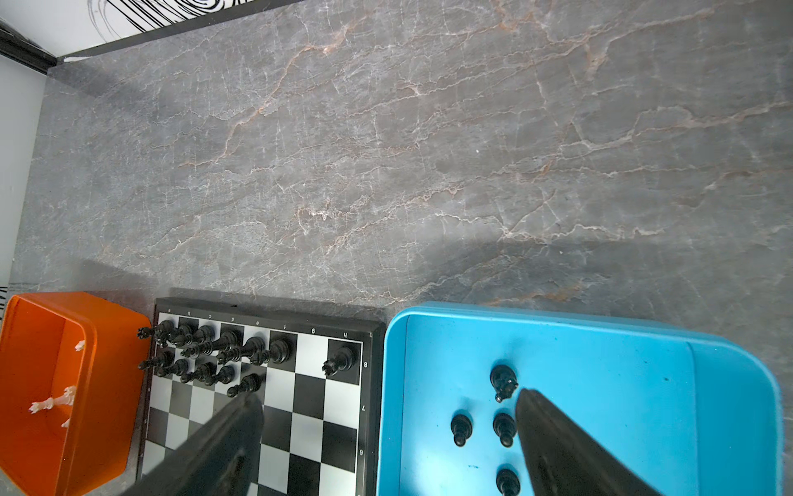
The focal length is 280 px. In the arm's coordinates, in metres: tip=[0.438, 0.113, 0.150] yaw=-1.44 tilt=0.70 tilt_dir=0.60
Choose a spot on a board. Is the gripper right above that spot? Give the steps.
Board: pixel (318, 457)
Going straight down, the gripper lands at: (445, 338)
Offset right in the image ~ -0.106 m
Offset up in the image ~ -0.094 m
Image right, in the arm's axes = (cos(yaw), sin(yaw)) = (cos(-1.44), sin(-1.44)) = (0.130, -0.991)
Image up, in the arm's axes = (-sin(yaw), cos(yaw)) = (0.991, 0.130)
Move = offset right * image right + offset up * image up = -0.106 * (0.130, -0.991) + (-0.094) * (0.991, 0.130) = (-0.107, 0.093) m
Target = tip + move = (0.438, 0.113) + (-0.107, 0.093) = (0.331, 0.206) m
Distance to move = sqrt((-0.107)**2 + 0.093**2) = 0.142 m
Lined up (within 0.02 m)? 0.142 >= 0.02, so no
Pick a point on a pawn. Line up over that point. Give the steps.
Pawn: pixel (252, 381)
Going straight down, the gripper lands at: (445, 338)
Offset right in the image ~ -0.176 m
Offset up in the image ~ -0.041 m
Image right, in the arm's axes = (cos(yaw), sin(yaw)) = (cos(-1.44), sin(-1.44)) = (0.130, -0.991)
Image up, in the arm's axes = (-sin(yaw), cos(yaw)) = (0.991, 0.130)
Move = offset right * image right + offset up * image up = -0.176 * (0.130, -0.991) + (-0.041) * (0.991, 0.130) = (-0.064, 0.169) m
Target = tip + move = (0.438, 0.113) + (-0.064, 0.169) = (0.374, 0.282) m
Distance to move = sqrt((-0.064)**2 + 0.169**2) = 0.181 m
Already lined up (within 0.02 m)? 0.181 >= 0.02, so no
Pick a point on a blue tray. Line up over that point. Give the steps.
Blue tray: pixel (665, 391)
Going straight down, the gripper lands at: (445, 338)
Offset right in the image ~ 0.135 m
Offset up in the image ~ -0.024 m
Image right, in the arm's axes = (cos(yaw), sin(yaw)) = (cos(-1.44), sin(-1.44)) = (0.130, -0.991)
Image up, in the arm's axes = (-sin(yaw), cos(yaw)) = (0.991, 0.130)
Move = offset right * image right + offset up * image up = 0.135 * (0.130, -0.991) + (-0.024) * (0.991, 0.130) = (-0.006, -0.137) m
Target = tip + move = (0.438, 0.113) + (-0.006, -0.137) = (0.432, -0.024) m
Distance to move = sqrt((-0.006)**2 + (-0.137)**2) = 0.137 m
Already lined up (within 0.02 m)? 0.137 >= 0.02, so no
